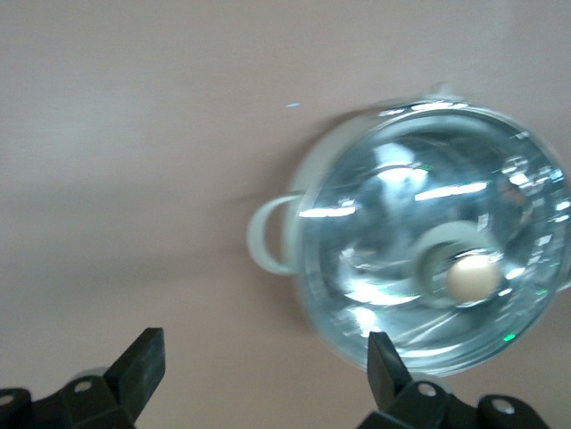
measured fingertip distance to the lid located at column 433, row 230 = 18 centimetres
